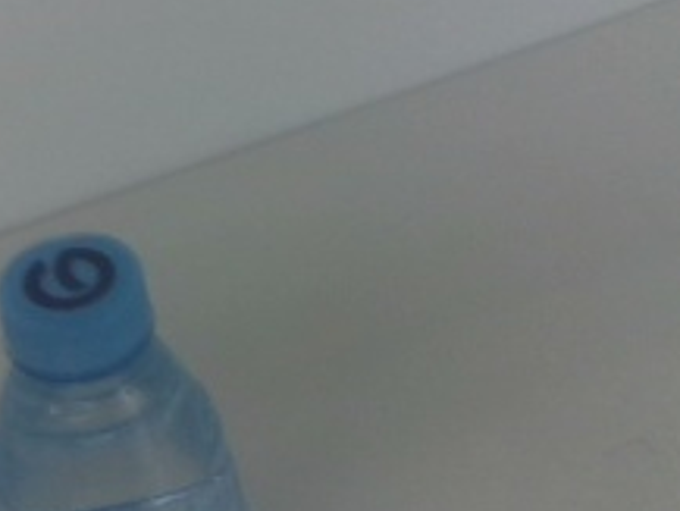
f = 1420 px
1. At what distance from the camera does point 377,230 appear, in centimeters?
It's roughly 58 centimeters from the lens.
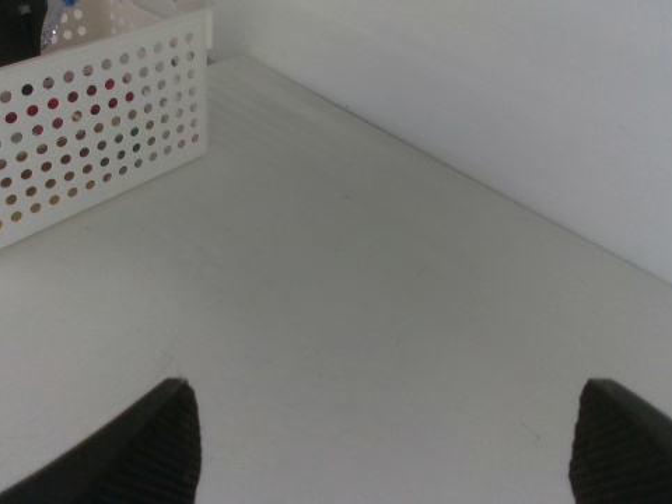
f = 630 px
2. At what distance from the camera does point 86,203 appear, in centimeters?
It's roughly 53 centimeters from the lens.
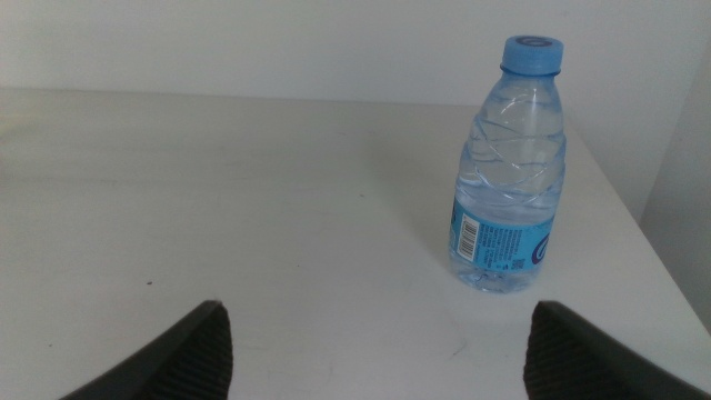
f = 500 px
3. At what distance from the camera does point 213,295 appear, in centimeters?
It's roughly 34 centimeters from the lens.
